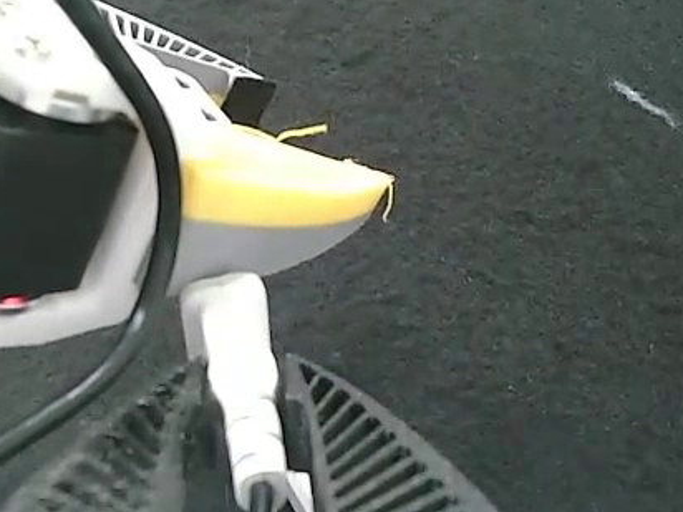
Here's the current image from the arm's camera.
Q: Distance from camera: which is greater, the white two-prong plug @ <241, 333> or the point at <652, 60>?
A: The point at <652, 60>
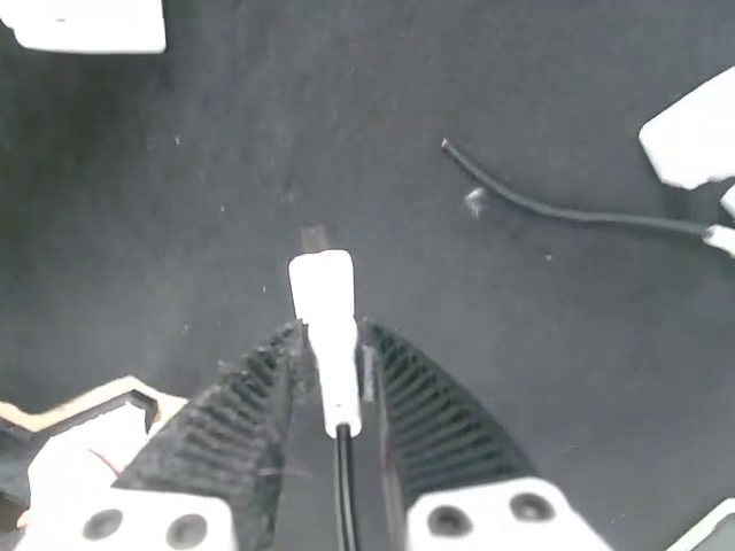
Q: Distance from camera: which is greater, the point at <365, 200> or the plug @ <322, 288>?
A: The point at <365, 200>
